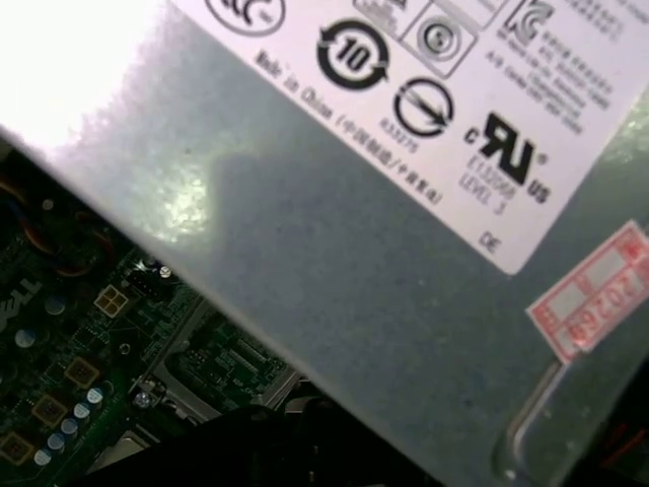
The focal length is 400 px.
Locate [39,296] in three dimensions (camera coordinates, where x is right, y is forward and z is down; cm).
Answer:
(-11.7, 16.4, 1.9)

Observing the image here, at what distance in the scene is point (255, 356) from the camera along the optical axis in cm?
17.3

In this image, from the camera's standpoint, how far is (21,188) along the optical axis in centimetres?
15.2

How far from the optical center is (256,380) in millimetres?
173

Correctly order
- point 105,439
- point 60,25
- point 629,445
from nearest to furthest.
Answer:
point 60,25, point 629,445, point 105,439

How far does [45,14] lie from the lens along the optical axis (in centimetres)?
3.5

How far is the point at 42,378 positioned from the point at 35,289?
0.037 metres

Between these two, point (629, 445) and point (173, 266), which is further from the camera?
point (629, 445)

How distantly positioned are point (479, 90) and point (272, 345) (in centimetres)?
3.1

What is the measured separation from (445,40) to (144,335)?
16.6 cm

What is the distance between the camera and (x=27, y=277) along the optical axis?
164mm

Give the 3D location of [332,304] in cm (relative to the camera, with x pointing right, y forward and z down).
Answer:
(0.1, 3.6, 0.5)

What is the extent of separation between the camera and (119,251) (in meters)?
0.169

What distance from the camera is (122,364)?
0.546 feet

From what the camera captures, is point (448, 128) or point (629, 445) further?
point (629, 445)

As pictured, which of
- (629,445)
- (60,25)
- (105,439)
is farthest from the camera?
(105,439)

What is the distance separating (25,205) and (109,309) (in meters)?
0.067

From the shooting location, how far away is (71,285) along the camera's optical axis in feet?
0.543

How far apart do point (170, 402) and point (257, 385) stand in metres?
0.036

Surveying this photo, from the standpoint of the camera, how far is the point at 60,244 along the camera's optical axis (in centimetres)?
16.6

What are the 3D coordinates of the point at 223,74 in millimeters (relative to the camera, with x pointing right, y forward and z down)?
(-9, 36, -16)

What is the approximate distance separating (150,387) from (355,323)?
0.158 metres

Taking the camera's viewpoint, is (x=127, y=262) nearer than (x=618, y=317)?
No
